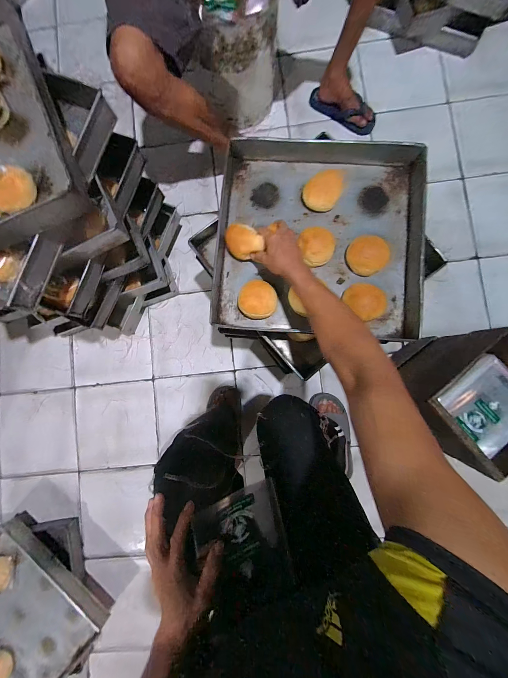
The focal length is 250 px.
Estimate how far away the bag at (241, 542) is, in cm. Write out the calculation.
Endpoints: (240, 488), (266, 595)
True size: about 16.9 cm
Size in the image = sqrt((266 - 240)^2 + (595 - 488)^2) = 110 px
Distance = focal length * true size / size in the image = 250 * 16.9 / 110 = 38.4 cm
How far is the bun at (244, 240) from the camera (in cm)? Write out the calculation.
Endpoints: (225, 242), (264, 242)
True size: about 9.2 cm
Size in the image = 264 - 225 = 39 px
Distance = focal length * true size / size in the image = 250 * 9.2 / 39 = 59.0 cm
